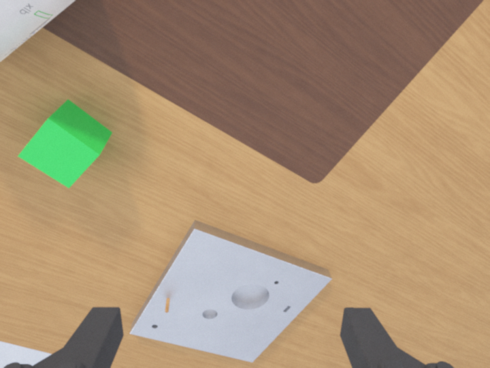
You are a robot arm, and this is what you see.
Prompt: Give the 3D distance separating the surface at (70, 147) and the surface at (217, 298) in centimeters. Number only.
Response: 24.0

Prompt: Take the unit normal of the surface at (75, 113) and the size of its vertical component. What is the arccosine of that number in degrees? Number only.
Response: 90

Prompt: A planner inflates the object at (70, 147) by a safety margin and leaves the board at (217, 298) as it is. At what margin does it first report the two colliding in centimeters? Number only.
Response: 11.7

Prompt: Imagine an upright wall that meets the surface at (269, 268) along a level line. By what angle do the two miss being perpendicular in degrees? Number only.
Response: 0

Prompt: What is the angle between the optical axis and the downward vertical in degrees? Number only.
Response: 33

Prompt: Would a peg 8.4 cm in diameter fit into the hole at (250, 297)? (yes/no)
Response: no

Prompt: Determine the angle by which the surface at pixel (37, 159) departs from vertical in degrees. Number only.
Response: 90

